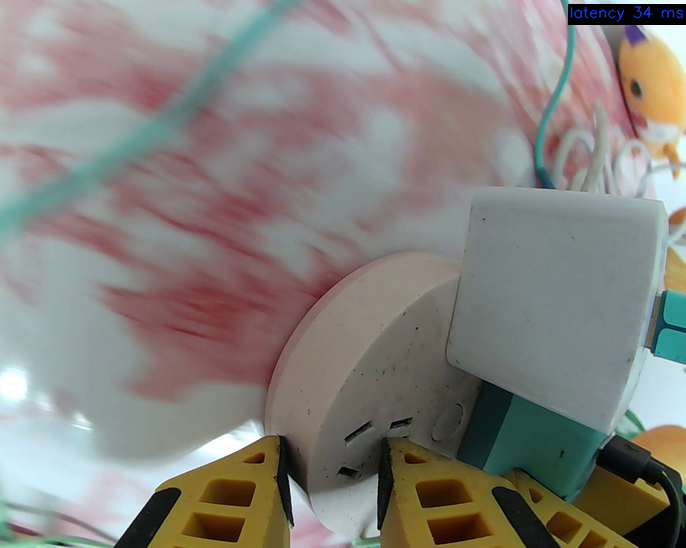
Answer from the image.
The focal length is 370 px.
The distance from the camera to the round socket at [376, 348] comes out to 3 in.
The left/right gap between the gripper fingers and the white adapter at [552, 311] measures 2 in right.
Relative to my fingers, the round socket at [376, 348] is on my right.
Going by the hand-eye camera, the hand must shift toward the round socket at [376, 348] up.
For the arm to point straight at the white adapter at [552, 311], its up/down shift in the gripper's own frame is 2 in up.
